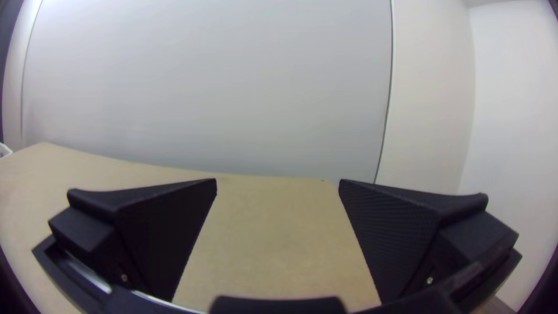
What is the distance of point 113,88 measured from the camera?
1.585 ft

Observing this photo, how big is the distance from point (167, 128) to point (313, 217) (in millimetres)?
492

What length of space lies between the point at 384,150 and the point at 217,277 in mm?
758

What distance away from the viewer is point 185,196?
7.2 centimetres

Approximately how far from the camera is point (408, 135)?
677mm

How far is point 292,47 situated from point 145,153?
0.591 meters

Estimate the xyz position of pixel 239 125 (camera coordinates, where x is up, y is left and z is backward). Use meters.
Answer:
(0.023, 0.122, -0.605)

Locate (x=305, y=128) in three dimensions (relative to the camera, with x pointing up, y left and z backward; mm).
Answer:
(17, -85, -653)

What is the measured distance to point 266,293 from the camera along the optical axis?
0.180 m

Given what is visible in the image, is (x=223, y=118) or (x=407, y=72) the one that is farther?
(x=407, y=72)

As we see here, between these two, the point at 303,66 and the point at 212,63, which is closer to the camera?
the point at 212,63

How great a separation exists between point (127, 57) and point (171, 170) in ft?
1.328

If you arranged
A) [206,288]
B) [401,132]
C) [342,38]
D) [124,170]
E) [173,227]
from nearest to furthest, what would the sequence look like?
[173,227] → [206,288] → [124,170] → [342,38] → [401,132]

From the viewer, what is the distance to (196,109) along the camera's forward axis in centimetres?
56.8

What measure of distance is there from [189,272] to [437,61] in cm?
90.9

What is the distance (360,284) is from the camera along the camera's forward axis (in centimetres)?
19.5

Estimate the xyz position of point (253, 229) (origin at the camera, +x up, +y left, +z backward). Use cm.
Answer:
(-16.4, 4.4, -31.1)

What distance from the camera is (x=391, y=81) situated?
0.699 m

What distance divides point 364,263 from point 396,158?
614 millimetres

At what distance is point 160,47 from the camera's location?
504 mm

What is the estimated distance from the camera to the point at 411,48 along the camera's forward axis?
611 mm

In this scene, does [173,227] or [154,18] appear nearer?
[173,227]

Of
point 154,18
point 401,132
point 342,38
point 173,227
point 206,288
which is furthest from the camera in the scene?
point 401,132
